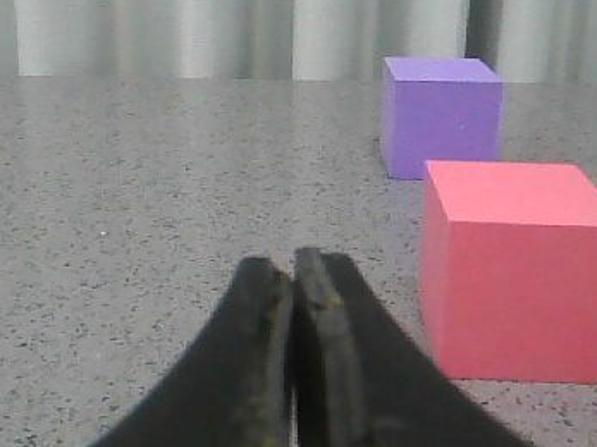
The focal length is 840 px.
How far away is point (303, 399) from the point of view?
0.11 metres

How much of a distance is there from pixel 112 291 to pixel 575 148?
0.33 m

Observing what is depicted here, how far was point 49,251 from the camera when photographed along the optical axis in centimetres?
39.1

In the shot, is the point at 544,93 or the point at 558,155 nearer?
the point at 558,155

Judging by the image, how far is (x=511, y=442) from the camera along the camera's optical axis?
75 millimetres

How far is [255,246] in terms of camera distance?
1.310 feet

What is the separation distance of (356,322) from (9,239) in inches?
13.19

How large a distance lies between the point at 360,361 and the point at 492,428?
16 millimetres

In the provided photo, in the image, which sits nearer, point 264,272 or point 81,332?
point 264,272

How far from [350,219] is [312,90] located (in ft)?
0.86

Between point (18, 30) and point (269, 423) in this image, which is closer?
point (269, 423)

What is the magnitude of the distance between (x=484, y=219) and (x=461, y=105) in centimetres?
19.9

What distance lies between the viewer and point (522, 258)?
288 millimetres

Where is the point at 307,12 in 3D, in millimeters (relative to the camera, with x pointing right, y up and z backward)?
(7, 173, -681)

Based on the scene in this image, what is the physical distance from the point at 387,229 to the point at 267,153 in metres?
0.13

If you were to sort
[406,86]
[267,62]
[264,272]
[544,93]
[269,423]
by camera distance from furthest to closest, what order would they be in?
[267,62], [544,93], [406,86], [264,272], [269,423]

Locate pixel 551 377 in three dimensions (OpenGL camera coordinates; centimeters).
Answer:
(8.8, -5.3, -30.5)

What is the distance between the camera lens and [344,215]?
435 mm

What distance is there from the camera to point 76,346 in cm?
32.0

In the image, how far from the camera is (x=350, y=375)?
0.283 feet

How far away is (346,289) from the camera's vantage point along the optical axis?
0.352ft

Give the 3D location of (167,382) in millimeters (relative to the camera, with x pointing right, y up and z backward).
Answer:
(-13, -16, -86)

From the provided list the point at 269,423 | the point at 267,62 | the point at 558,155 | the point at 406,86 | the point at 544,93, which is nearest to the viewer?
the point at 269,423
